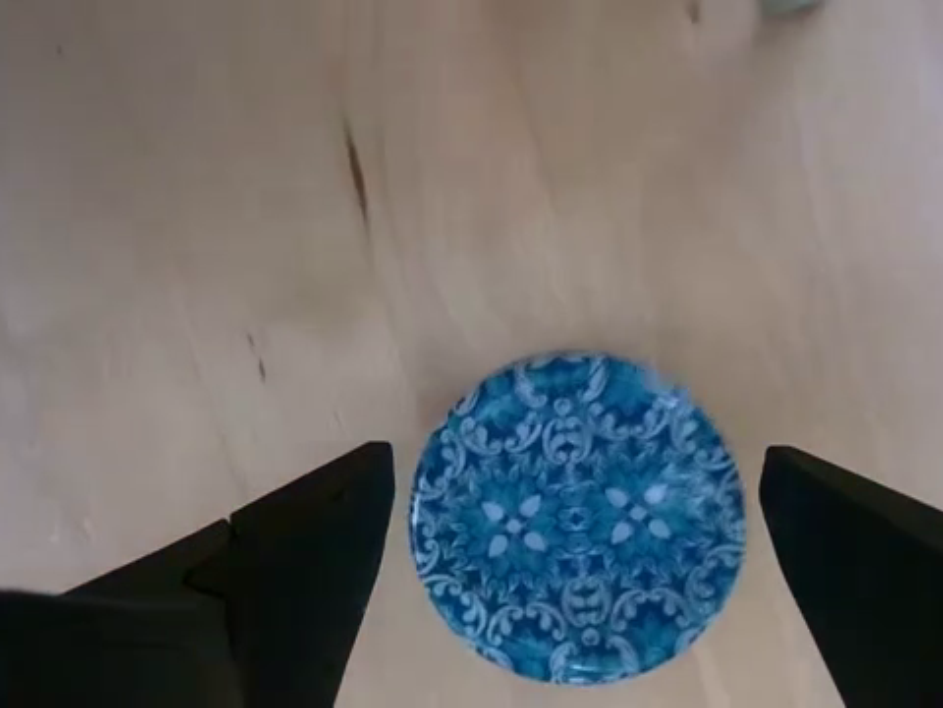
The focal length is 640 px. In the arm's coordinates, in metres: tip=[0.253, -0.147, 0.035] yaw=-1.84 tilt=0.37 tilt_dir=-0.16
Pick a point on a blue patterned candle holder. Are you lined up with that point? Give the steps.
Blue patterned candle holder: pixel (574, 516)
Spot straight below the gripper: (574, 467)
Gap right in the image: about -0.001 m
Gap up in the image: about -0.009 m
Image right, in the arm's axes = (cos(yaw), sin(yaw)) = (cos(-1.84), sin(-1.84)) = (-0.266, -0.964)
Image up, in the arm's axes = (-sin(yaw), cos(yaw)) = (0.964, -0.266)
Move = gap right * image right + gap up * image up = -0.001 * (-0.266, -0.964) + (-0.009) * (0.964, -0.266) = (-0.008, 0.003) m
New position = tip + move = (0.253, -0.147) + (-0.008, 0.003) = (0.245, -0.144) m
Length of the move = sqrt((-0.008)^2 + 0.003^2) = 0.009 m
Lined up (within 0.02 m)? 0.009 < 0.02, so yes
